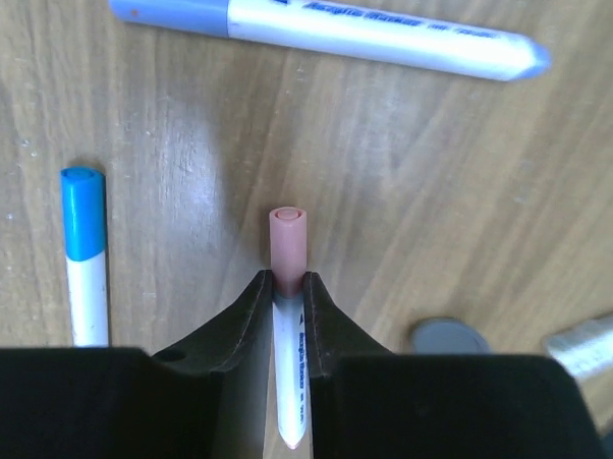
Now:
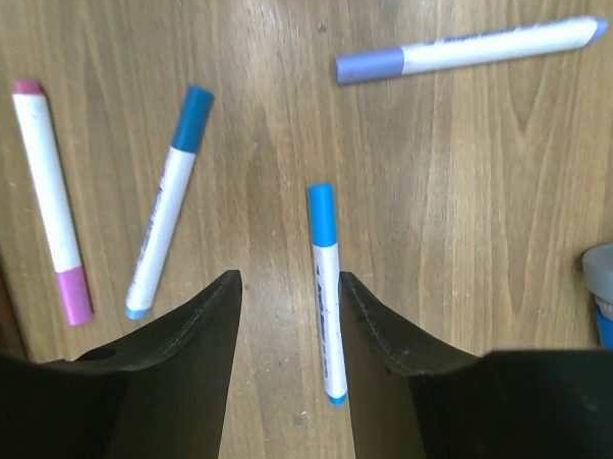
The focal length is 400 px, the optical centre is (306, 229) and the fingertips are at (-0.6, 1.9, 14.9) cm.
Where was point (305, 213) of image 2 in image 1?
[59, 203]
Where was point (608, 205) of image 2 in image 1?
[464, 279]
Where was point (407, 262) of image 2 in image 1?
[204, 289]
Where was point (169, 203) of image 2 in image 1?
out of view
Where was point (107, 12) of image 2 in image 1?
out of view
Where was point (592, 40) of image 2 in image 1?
[521, 75]
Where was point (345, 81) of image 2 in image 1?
[132, 20]
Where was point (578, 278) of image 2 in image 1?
[405, 347]
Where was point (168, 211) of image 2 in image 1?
out of view
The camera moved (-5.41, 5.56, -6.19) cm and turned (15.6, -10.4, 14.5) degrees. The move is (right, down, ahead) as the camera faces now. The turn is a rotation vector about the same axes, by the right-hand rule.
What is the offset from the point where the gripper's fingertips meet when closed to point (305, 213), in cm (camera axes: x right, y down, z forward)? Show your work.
In image 1: (59, 203)
Lens distortion: small
Corrected for the turn = (59, 203) rotated by (-15.6, 10.4, -14.5) degrees = (157, 361)
Disparity in x = 157 - 305 = -148 px
Pixels from centre = 157 - 306 = -149 px
Depth = (focal length * move right - pixels from centre * move ahead) / disparity = (400 * (-5.41) - (-149) * (-6.19)) / (-148) = (-2164 - 922.31) / (-148) = -3086.31 / (-148) = 20.9 cm
Right of the camera = (x - centre x) * depth / focal length = (305 - 306) * 20.9 / 400 = -0.1 cm
Down from the camera = (y - centre y) * depth / focal length = (213 - 229) * 20.9 / 400 = -0.8 cm
Offset = (right, down, depth) - fingertips = (-0.1, -0.8, 20.9) - (-0.6, 1.9, 14.9) = (0.5, -2.7, 6.0) cm
Between the fingers? no
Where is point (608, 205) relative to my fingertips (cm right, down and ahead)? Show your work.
In image 1: (464, 279)
Lens distortion: small
Corrected for the turn = (464, 279) rotated by (-15.6, 10.4, -14.5) degrees = (593, 347)
Disparity in y = 347 - 205 = 142 px
Pixels from centre = 347 - 229 = 118 px
Depth = (focal length * move down - pixels from centre * move ahead) / disparity = (400 * 5.56 - 118 * (-6.19)) / 142 = (2224 - (-730.42)) / 142 = 2954.42 / 142 = 20.8 cm
Right of the camera ≈ 15.9 cm
Down from the camera ≈ -1.3 cm
Offset = (right, down, depth) - fingertips = (15.9, -1.3, 20.8) - (-0.6, 1.9, 14.9) = (16.5, -3.2, 5.9) cm
Between the fingers? no
